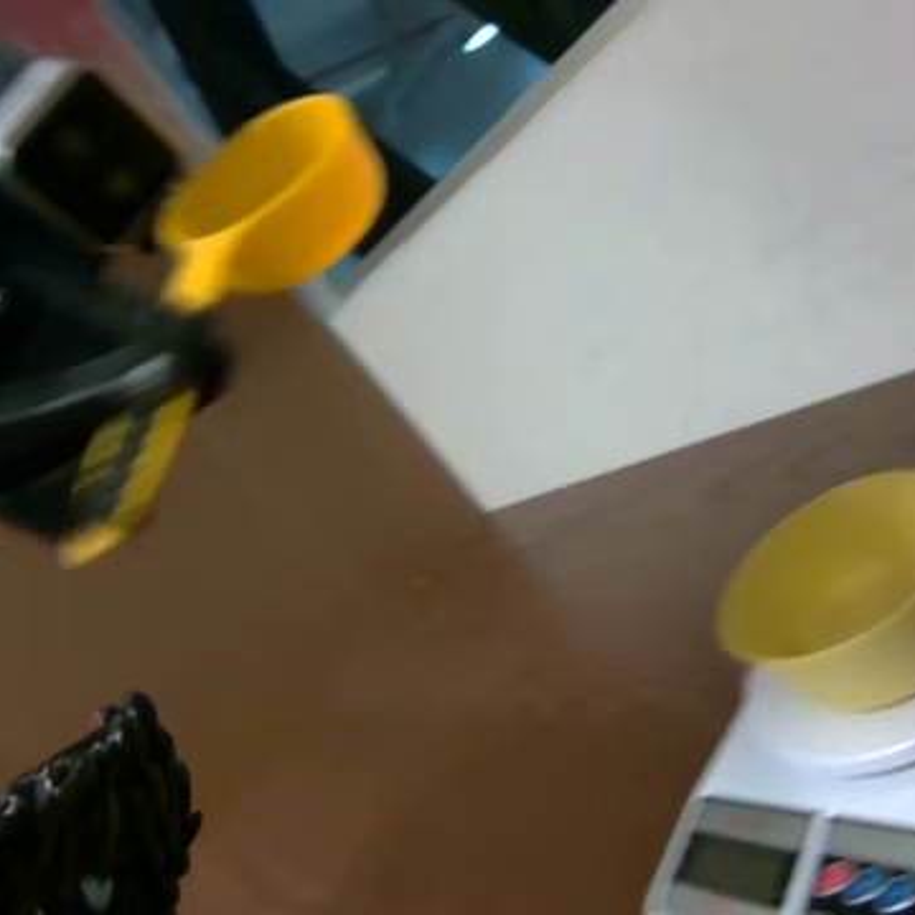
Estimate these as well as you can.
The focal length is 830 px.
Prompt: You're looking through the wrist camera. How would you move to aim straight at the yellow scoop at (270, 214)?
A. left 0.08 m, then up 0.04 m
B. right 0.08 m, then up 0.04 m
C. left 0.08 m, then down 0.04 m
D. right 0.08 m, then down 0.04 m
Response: A

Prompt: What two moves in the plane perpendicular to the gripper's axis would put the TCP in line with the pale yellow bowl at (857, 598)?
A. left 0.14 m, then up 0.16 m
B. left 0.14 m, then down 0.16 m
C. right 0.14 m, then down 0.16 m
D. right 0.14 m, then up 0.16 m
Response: C

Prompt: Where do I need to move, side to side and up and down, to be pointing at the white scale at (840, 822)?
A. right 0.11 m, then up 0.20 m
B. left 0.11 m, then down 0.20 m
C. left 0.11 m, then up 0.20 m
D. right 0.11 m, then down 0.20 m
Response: D

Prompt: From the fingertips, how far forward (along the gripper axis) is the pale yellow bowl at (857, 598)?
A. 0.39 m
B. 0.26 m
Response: B

